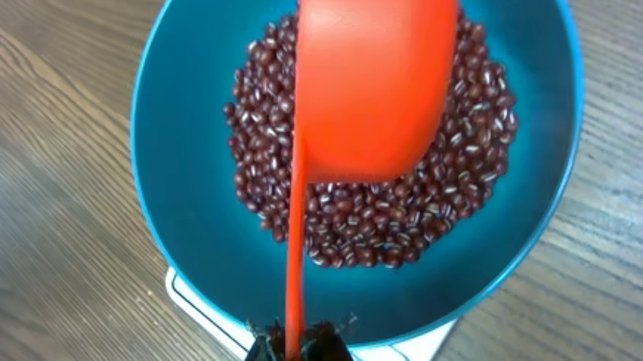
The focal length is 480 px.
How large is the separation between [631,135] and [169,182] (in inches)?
8.20

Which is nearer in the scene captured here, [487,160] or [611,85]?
[487,160]

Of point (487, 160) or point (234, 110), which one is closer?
point (487, 160)

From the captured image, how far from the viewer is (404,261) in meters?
0.209

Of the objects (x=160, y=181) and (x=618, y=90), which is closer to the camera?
(x=160, y=181)

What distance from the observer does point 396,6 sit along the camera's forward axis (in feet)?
0.320

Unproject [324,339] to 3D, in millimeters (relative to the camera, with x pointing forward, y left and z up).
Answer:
(84, 0, -28)

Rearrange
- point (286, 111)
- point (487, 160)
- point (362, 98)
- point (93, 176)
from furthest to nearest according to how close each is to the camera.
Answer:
point (93, 176)
point (286, 111)
point (487, 160)
point (362, 98)

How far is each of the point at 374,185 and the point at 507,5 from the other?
8.6 cm

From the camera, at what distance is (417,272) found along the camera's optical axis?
20.0 centimetres

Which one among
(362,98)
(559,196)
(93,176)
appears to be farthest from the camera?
(93,176)

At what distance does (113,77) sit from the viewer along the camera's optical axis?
343 mm

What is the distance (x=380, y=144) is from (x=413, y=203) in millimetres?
103

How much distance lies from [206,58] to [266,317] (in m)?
0.120

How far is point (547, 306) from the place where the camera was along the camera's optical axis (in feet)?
0.743

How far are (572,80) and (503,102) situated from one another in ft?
0.185

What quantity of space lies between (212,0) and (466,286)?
15.5 cm

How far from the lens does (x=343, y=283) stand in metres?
0.210

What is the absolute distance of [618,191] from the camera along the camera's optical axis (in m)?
0.220

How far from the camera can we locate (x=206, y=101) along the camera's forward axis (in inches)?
8.88

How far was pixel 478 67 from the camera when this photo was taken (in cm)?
19.8

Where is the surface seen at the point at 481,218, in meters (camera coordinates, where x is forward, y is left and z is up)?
(0.195, -0.064, -0.015)

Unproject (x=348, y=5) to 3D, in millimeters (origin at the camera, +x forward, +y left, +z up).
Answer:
(98, -5, 36)
